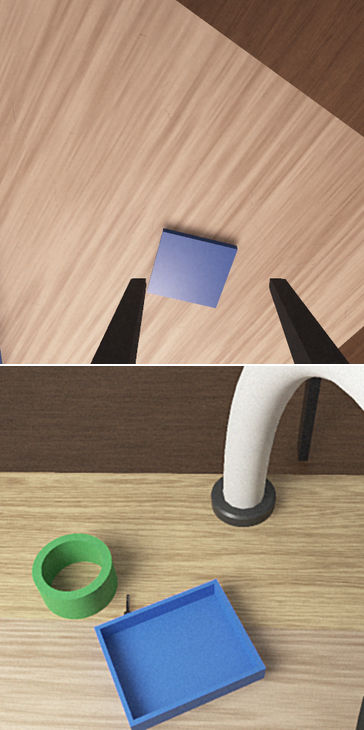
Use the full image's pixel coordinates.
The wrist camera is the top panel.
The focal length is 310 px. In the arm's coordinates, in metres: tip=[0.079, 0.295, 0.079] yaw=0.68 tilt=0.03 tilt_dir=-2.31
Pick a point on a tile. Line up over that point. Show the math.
Tile: pixel (191, 268)
Where the gripper would land: (203, 213)
Gap right in the picture ≈ -0.006 m
Gap up in the picture ≈ -0.038 m
Picture right, in the arm's axes = (cos(yaw), sin(yaw)) = (cos(0.68), sin(0.68)) = (0.778, 0.629)
Picture up, in the arm's axes = (-sin(yaw), cos(yaw)) = (-0.629, 0.778)
Move = gap right × picture right + gap up × picture up = -0.006 × (0.778, 0.629) + (-0.038) × (-0.629, 0.778) = (0.019, -0.033) m
Target = tip + move = (0.079, 0.295) + (0.019, -0.033) = (0.098, 0.262) m
Length of the move = √(0.019² + (-0.033)²) = 0.038 m
Already lined up (within 0.02 m)? 0.038 ≥ 0.02, so no
